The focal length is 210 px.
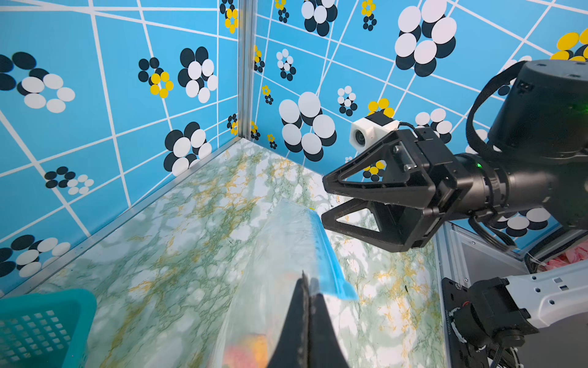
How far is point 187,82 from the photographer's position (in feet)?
1.679

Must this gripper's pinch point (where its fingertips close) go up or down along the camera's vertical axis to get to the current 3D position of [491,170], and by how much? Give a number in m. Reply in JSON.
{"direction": "up", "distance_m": 0.052}

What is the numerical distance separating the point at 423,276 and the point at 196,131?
0.718 m

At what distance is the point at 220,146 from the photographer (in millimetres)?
732

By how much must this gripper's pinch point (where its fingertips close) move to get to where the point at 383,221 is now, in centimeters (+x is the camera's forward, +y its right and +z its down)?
(11.9, 8.3, -0.4)

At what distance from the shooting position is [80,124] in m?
0.349

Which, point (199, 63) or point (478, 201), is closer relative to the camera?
point (478, 201)

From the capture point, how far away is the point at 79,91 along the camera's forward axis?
1.089 ft

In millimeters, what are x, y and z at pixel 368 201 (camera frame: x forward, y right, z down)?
(234, 74, 30)

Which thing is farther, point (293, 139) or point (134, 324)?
point (293, 139)

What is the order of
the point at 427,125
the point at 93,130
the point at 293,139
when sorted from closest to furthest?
the point at 93,130
the point at 427,125
the point at 293,139

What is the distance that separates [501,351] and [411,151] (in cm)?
46.2

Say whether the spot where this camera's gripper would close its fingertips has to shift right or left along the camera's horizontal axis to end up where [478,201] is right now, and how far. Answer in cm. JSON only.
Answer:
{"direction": "right", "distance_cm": 14.0}

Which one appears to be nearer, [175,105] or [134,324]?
[134,324]

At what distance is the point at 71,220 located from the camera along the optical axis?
1.287 feet

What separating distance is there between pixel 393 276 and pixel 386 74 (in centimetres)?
48.0

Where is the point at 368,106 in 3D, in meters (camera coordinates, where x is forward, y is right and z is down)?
(0.598, 0.190, -0.182)

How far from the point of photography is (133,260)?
398mm

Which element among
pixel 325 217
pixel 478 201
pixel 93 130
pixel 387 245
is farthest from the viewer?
pixel 93 130

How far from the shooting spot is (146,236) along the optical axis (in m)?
0.433

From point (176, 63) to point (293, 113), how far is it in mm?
351

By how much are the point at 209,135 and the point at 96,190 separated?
1.019 ft

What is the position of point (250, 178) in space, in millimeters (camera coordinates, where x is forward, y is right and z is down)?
(625, -162, 14)

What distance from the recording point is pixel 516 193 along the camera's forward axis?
0.162 m

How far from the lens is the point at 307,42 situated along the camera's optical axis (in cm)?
57.6

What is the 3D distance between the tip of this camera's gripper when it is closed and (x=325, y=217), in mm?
129
